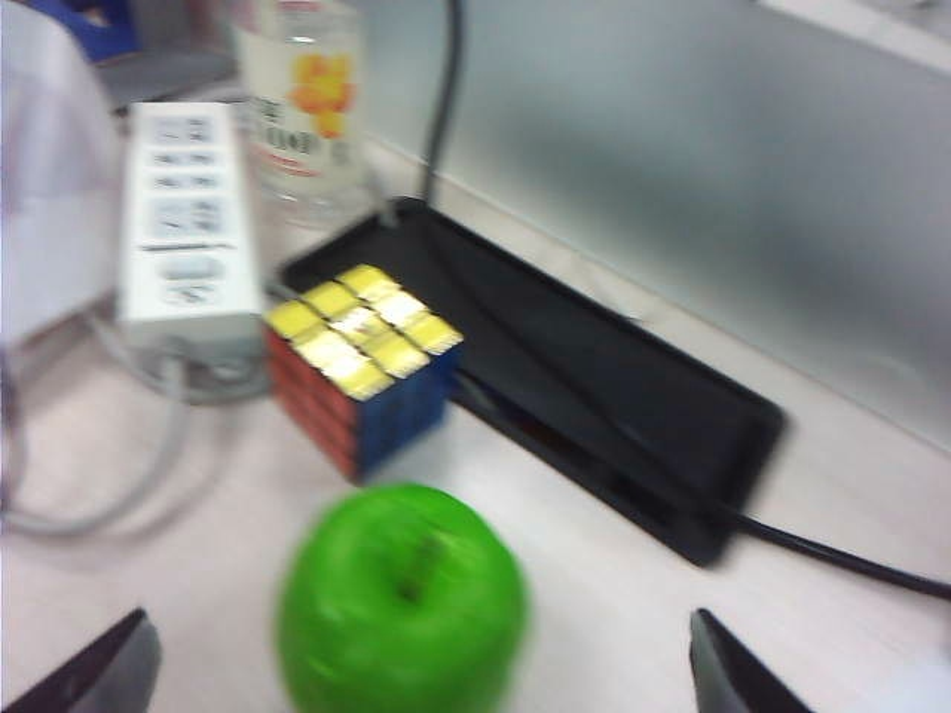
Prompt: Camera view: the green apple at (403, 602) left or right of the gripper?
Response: left

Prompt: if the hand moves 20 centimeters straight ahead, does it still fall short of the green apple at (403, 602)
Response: no

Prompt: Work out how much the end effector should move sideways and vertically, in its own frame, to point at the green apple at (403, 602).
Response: left by 1.5 centimeters and down by 7.9 centimeters

